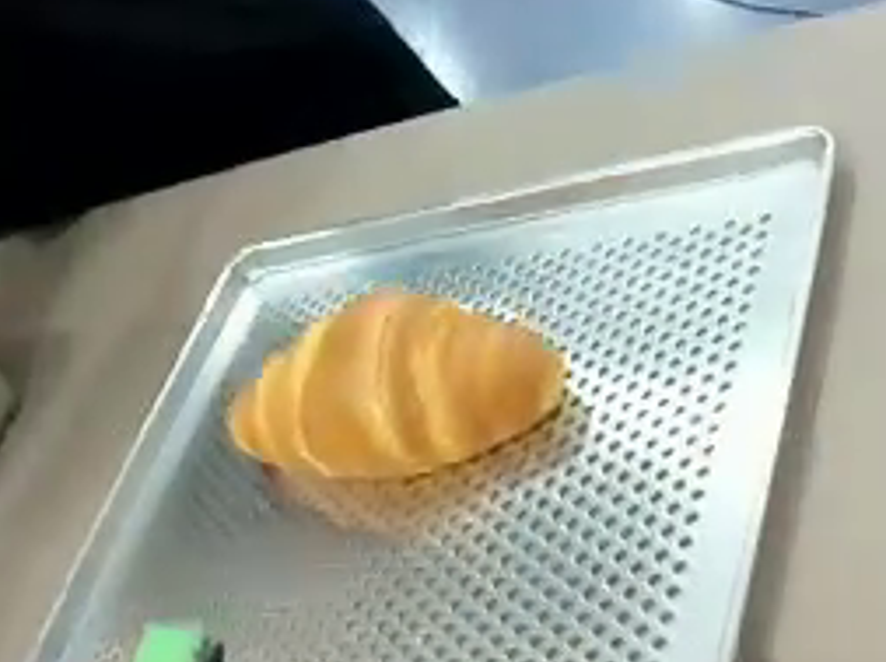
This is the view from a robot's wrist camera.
Q1. Jaw opening for the croissant @ (404, 387)?
A1. It's about 2.6 inches across.

Q2. Can you measure the croissant @ (404, 387) to the perforated tray @ (481, 653)?
A2. Roughly 3.7 inches.

